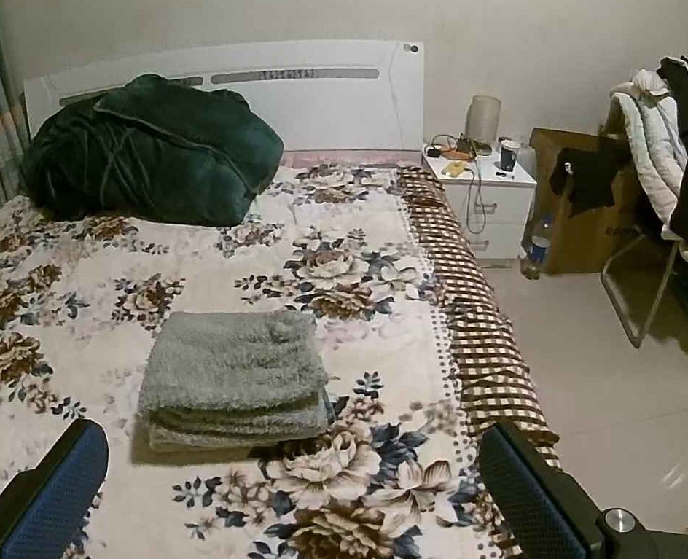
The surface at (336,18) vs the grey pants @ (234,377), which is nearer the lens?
grey pants @ (234,377)

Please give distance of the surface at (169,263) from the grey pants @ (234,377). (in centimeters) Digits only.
59.3

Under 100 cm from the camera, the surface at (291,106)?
Nope

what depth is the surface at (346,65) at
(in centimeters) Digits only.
168.7

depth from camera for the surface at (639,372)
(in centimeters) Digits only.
153.4

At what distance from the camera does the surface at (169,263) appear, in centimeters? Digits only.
114.2

